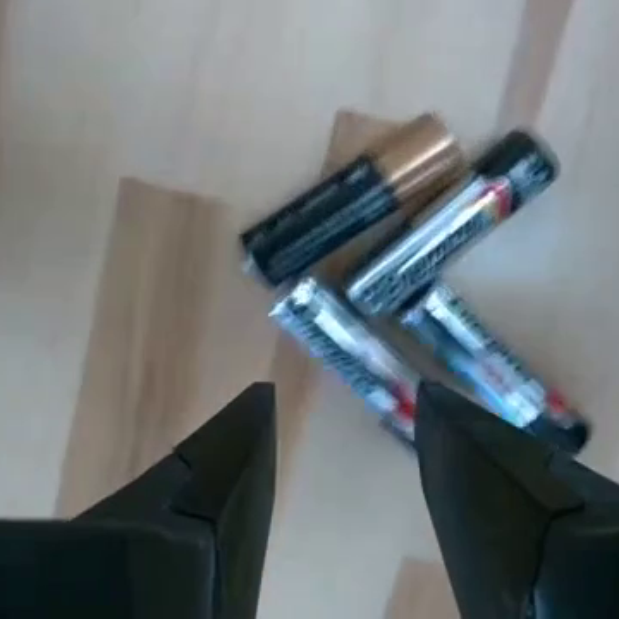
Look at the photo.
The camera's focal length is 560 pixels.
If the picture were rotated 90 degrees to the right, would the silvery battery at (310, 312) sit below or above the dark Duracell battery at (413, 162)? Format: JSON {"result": "above"}
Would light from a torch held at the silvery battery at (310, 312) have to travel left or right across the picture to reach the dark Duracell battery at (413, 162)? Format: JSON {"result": "right"}
